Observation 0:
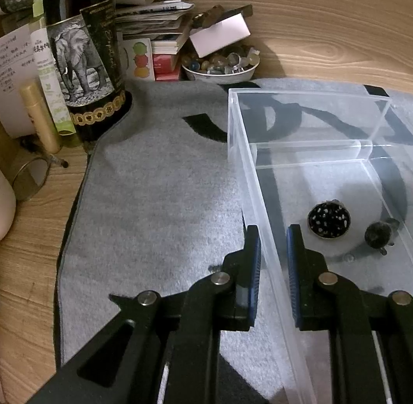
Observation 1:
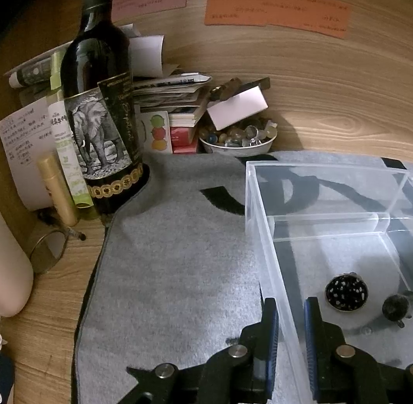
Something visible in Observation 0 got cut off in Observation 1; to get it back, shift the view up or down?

Down.

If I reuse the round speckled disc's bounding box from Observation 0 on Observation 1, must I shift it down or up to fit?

Down.

